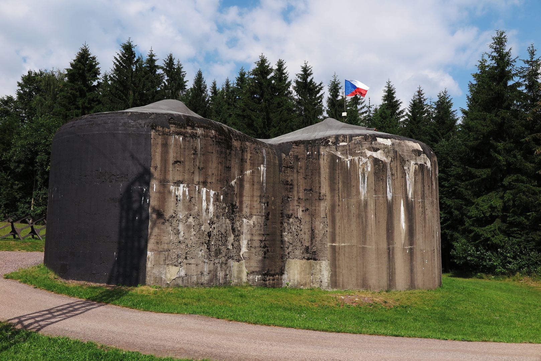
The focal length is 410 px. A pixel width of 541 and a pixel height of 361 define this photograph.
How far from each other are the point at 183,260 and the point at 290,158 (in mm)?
6205

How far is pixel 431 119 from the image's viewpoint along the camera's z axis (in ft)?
153

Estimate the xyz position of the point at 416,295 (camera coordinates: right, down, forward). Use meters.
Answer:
(5.51, 4.34, 15.54)

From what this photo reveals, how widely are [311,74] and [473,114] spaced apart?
21089 millimetres

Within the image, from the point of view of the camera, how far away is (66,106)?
39.1 m

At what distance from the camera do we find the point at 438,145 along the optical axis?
36188 millimetres

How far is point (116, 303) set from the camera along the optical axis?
11.2 m

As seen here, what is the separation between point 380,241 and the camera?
1603 cm

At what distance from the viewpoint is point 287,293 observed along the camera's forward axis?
48.2ft

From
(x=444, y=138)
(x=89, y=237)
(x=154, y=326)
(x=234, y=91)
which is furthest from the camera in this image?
(x=234, y=91)

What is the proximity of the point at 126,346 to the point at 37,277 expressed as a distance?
736 cm

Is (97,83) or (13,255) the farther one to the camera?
(97,83)

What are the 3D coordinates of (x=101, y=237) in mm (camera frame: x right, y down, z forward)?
(-5339, 1811, 13039)

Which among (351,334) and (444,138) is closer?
(351,334)

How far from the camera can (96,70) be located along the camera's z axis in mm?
40250

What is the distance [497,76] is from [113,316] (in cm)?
3009

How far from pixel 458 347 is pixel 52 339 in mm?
8691

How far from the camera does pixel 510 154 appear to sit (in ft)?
93.0

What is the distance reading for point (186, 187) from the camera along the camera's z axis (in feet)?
45.2

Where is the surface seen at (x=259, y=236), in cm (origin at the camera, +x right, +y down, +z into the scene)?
(-43, 214, 1580)

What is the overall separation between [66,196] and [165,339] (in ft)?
25.1

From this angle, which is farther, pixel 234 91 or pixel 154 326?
pixel 234 91

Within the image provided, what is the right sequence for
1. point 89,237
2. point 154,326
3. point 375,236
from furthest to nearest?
1. point 375,236
2. point 89,237
3. point 154,326
